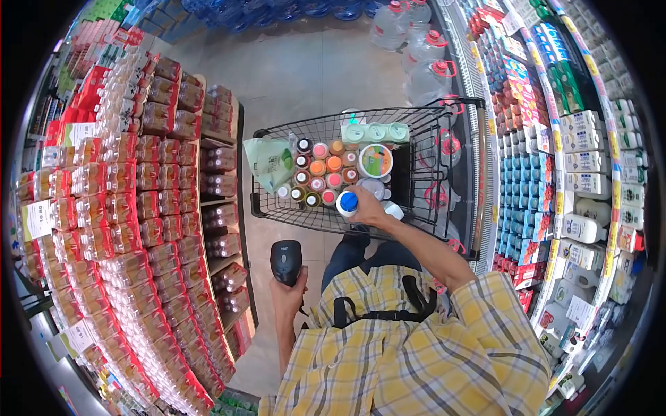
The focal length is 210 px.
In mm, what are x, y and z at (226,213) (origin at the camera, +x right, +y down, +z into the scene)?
(-678, -18, 1205)

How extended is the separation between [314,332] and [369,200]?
13.88 inches

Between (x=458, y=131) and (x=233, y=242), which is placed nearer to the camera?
(x=458, y=131)

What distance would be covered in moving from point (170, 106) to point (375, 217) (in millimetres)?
989

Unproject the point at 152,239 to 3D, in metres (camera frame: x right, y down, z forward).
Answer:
(-0.741, 0.093, 0.622)

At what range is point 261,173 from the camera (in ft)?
2.344

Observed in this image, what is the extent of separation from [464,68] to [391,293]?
1.318 m

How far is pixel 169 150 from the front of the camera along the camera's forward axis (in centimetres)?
70.3

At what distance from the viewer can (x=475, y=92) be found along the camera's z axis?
0.850m

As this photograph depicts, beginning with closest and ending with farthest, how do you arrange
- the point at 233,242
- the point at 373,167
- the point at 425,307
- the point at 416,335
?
the point at 416,335 < the point at 425,307 < the point at 373,167 < the point at 233,242

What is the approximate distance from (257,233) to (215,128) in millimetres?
774

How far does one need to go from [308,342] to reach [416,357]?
0.214m

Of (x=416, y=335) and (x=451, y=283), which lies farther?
(x=451, y=283)

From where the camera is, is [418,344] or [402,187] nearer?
[418,344]

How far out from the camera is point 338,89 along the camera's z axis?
1285mm

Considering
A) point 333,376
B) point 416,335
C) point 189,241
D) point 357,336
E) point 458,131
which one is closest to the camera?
point 333,376

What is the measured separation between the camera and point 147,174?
59.5 cm

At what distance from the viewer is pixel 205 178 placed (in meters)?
1.150

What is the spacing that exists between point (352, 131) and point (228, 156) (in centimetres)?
90.4

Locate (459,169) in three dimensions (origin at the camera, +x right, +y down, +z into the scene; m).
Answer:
(0.706, -0.268, 1.043)

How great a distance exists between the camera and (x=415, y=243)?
440mm

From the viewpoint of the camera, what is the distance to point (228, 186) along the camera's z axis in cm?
124.0

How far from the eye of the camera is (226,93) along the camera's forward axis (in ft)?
3.696
